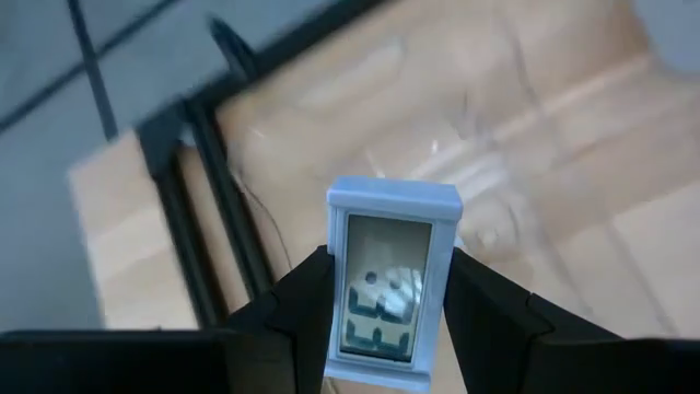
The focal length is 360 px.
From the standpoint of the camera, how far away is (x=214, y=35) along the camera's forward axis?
0.33 metres

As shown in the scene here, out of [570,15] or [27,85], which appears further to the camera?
[27,85]

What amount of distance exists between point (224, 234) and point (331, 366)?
0.836 ft

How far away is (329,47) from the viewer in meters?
0.33

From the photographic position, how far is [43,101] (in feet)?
5.41

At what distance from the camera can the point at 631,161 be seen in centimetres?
25.0

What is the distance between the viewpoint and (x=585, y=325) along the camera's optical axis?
6.1cm

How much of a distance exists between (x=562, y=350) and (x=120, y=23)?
2.09 metres

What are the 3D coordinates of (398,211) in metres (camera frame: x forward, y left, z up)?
(0.092, -0.012, -0.003)

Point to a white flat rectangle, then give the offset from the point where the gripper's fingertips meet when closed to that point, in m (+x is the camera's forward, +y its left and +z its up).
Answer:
(391, 278), offset (-0.009, -0.001, -0.003)

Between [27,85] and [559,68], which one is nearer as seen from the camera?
[559,68]

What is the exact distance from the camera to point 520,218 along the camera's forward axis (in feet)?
0.87

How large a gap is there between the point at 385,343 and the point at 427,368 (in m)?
0.01

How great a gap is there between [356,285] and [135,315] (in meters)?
0.34

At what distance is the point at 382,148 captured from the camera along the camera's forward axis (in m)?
0.30

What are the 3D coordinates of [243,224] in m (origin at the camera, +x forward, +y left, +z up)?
(0.317, 0.098, -0.022)

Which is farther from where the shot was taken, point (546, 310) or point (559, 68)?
point (559, 68)

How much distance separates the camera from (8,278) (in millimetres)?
1528
